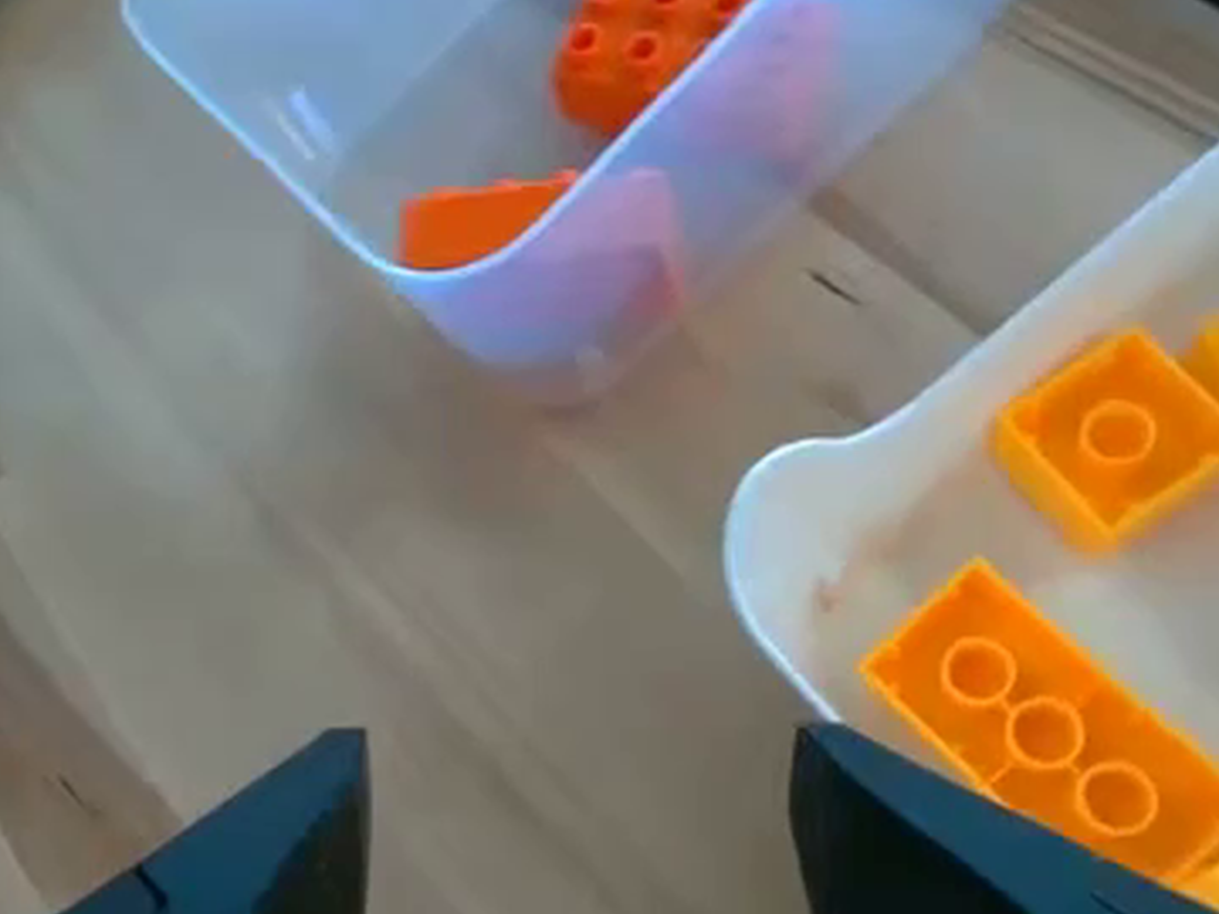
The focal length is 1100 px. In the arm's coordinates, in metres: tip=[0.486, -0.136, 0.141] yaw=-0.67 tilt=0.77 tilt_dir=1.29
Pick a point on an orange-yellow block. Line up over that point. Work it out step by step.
Orange-yellow block: at (983, 675)
Going straight down, the gripper lands at: (770, 878)
Offset right in the image: about 0.047 m
Offset up in the image: about 0.034 m
Image right, in the arm's axes = (cos(yaw), sin(yaw)) = (cos(-0.67), sin(-0.67)) = (0.784, -0.621)
Image up, in the arm's axes = (-sin(yaw), cos(yaw)) = (0.621, 0.784)
Move = offset right * image right + offset up * image up = 0.047 * (0.784, -0.621) + 0.034 * (0.621, 0.784) = (0.058, -0.003) m
New position = tip + move = (0.486, -0.136) + (0.058, -0.003) = (0.544, -0.139) m
Length of the move = sqrt(0.058^2 + (-0.003)^2) = 0.058 m
Lined up to begin with (within 0.02 m)? 0.058 >= 0.02, so no
